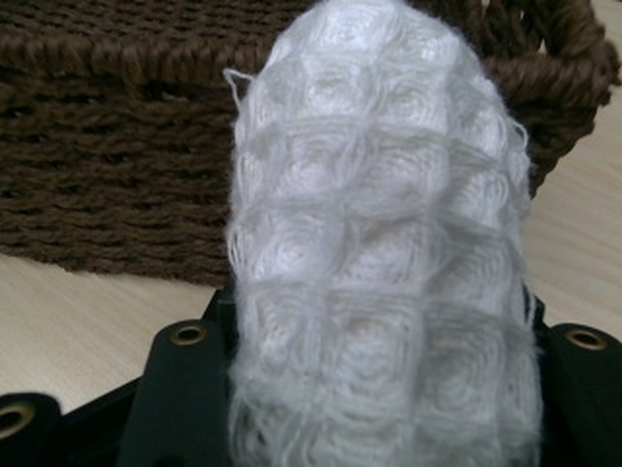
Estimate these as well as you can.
Query: what depth is the point at (x=86, y=32) at
In cm, please. Leave out the unit.
Result: 30.7
Query: Is the separation between the point at (x=185, y=102) and the camera under 5.2 cm?
Result: no
Query: closer to camera: the point at (x=317, y=347) or the point at (x=94, y=76)?
Result: point at (x=317, y=347)
